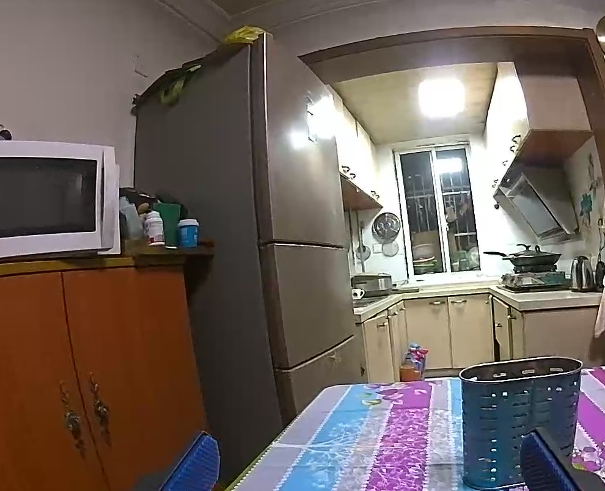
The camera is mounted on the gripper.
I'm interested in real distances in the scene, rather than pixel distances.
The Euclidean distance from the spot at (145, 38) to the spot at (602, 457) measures 2.01 m.
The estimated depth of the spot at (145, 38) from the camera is 1.43 m.
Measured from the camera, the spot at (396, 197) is 3.82 m away.
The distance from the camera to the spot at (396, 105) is 2.91 m.
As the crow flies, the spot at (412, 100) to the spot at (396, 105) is 0.15 m.
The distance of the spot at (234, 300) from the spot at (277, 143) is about 0.48 m.
